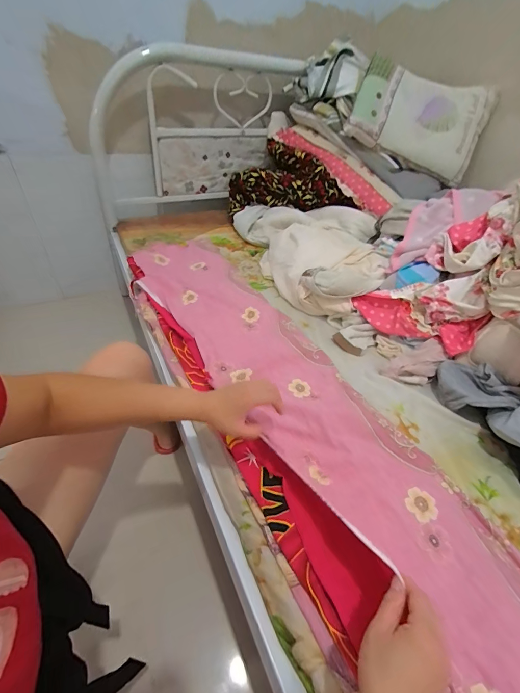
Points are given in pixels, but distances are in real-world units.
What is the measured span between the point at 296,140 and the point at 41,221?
3.863 ft

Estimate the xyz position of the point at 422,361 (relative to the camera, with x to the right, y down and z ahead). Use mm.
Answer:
(412, 38, 781)

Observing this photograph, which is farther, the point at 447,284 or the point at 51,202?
the point at 51,202

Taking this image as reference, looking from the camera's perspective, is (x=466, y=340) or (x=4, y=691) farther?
(x=466, y=340)

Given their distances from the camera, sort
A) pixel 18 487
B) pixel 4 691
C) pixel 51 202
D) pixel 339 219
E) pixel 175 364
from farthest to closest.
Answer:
pixel 51 202 > pixel 339 219 > pixel 175 364 > pixel 18 487 > pixel 4 691

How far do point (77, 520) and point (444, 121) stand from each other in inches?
59.11

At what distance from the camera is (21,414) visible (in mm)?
377

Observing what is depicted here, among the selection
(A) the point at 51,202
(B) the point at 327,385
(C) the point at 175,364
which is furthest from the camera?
(A) the point at 51,202

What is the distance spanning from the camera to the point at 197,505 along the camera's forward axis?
0.884 m

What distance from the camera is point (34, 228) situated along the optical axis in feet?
4.590

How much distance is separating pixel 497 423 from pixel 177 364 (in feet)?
2.353

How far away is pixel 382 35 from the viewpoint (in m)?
1.049

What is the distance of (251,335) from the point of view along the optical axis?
82.4 cm

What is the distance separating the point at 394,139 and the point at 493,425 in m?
0.986

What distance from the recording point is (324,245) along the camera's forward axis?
977 millimetres

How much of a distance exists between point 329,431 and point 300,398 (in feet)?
0.306

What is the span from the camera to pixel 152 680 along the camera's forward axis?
63.4cm

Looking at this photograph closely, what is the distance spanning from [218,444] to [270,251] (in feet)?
2.527

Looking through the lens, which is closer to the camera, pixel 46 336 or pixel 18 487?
pixel 18 487

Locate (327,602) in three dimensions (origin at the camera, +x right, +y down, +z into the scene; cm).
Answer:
(9.1, 34.4, 41.5)

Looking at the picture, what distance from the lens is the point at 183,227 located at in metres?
1.328

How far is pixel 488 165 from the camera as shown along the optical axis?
3.511 ft

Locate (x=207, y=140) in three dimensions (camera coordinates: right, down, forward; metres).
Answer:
(-0.224, -0.877, 1.312)
